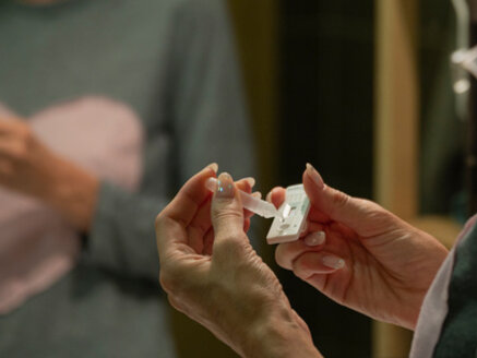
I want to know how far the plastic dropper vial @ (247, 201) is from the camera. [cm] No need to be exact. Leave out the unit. 96
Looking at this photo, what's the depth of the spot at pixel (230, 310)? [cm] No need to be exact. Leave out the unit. 88
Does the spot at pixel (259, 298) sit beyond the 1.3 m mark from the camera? no
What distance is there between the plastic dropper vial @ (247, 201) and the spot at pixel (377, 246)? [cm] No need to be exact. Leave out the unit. 11
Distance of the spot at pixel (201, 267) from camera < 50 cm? no
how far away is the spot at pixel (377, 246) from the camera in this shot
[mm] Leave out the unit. 1027
